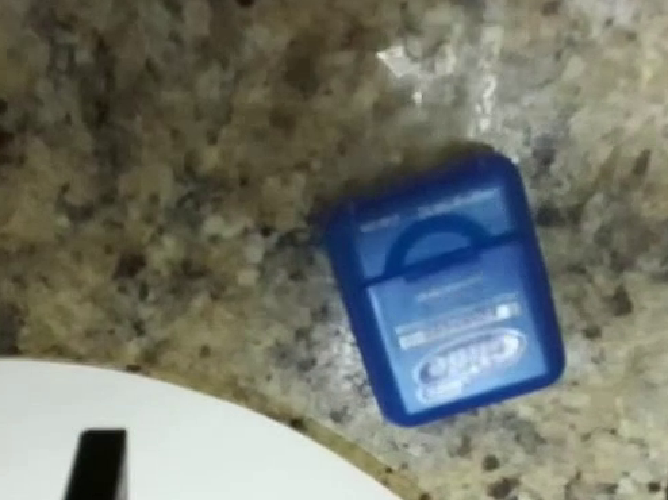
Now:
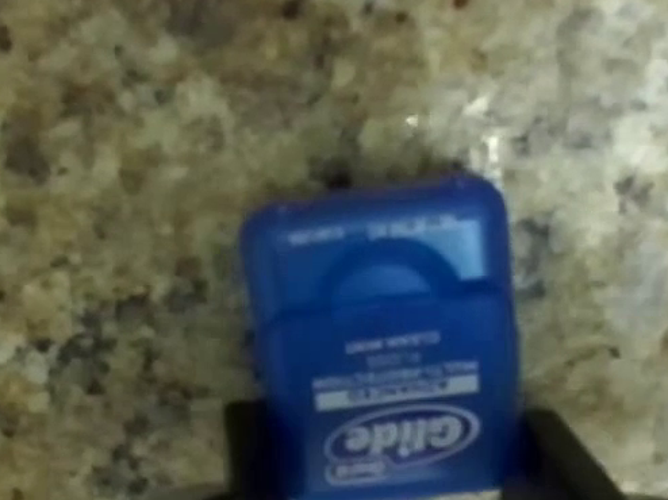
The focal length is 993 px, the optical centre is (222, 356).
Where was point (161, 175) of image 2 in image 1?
[405, 114]
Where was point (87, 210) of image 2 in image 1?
[337, 128]
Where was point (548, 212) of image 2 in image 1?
out of view
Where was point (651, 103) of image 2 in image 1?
out of view
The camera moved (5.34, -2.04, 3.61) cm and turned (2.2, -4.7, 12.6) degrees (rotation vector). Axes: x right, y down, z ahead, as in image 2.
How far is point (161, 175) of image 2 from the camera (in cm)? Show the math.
In image 1: (405, 114)
Lens distortion: small
Corrected for the turn = (405, 114) rotated by (-2.2, 4.7, -12.6) degrees = (434, 107)
Parallax in x = 434 - 161 = 273 px
Pixels from centre = 434 - 222 = 212 px
Depth = (focal length * move right - pixels from centre * move ahead) / parallax = (993 * 5.34 - 212 * 3.61) / 273 = (5302.62 - 765.32) / 273 = 4537.3 / 273 = 16.6 cm
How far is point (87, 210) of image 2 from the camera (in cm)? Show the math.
In image 1: (337, 128)
Lens distortion: small
Corrected for the turn = (337, 128) rotated by (-2.2, 4.7, -12.6) degrees = (370, 137)
Parallax in x = 370 - 87 = 283 px
Pixels from centre = 370 - 222 = 148 px
Depth = (focal length * move right - pixels from centre * move ahead) / parallax = (993 * 5.34 - 148 * 3.61) / 283 = (5302.62 - 534.28) / 283 = 4768.34 / 283 = 16.8 cm
